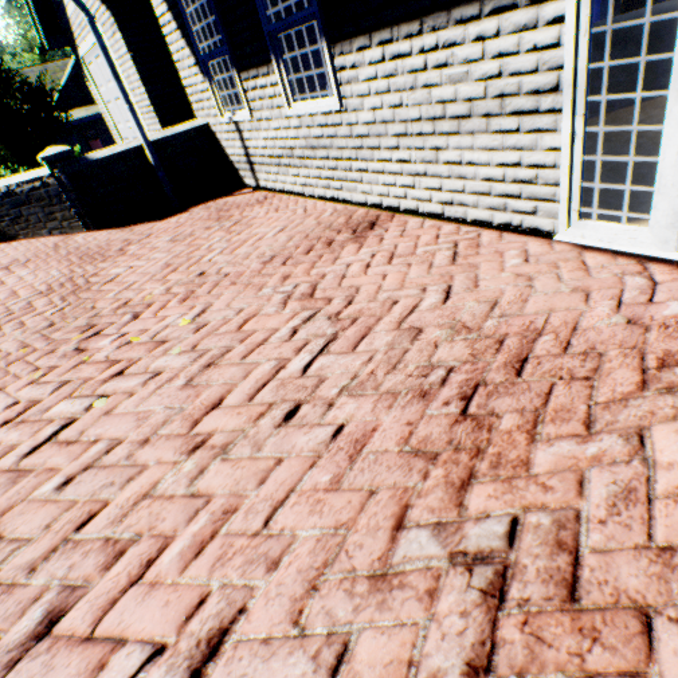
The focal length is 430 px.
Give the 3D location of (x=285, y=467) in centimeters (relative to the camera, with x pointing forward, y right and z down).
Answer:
(199, -24, 59)

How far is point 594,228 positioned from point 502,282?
72 centimetres

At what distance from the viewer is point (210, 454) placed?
2.16 meters

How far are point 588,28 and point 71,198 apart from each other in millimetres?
6513

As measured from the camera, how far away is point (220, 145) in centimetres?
697

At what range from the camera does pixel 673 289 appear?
242cm

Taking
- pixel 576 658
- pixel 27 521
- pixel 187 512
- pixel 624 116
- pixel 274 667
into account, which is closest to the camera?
pixel 576 658

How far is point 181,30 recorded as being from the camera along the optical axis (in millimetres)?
5991

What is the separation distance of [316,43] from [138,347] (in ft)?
11.9

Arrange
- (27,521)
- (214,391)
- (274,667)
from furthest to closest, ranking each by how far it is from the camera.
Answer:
(214,391) > (27,521) > (274,667)

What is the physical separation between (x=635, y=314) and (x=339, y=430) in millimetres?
1727

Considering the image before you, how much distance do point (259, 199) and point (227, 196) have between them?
87 centimetres

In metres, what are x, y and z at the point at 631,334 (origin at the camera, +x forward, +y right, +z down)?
(2.19, 1.51, -0.02)

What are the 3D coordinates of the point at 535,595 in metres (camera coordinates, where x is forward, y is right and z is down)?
(1.35, 0.61, 0.80)

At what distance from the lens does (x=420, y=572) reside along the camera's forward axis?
148cm

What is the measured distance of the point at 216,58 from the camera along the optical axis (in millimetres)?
5634

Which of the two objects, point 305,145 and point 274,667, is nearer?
point 274,667

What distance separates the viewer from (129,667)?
4.75ft

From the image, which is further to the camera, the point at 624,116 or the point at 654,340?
the point at 624,116

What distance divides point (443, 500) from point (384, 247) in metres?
2.55

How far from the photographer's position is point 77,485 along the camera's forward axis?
7.20 ft

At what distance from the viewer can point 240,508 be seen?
186cm

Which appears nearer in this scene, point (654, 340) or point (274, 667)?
point (274, 667)
